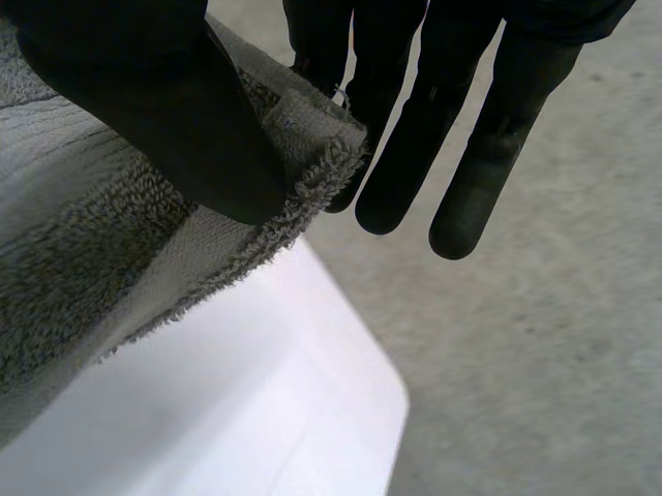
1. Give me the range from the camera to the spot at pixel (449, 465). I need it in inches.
Approximately 26.7 inches.
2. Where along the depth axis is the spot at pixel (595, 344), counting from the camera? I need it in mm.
It's about 555 millimeters away.
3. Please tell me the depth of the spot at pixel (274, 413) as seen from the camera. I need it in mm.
I'd estimate 397 millimeters.
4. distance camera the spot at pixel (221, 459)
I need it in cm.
About 32.3 centimeters from the camera.
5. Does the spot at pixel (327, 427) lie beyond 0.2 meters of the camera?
yes
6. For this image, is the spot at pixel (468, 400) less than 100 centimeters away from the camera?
yes
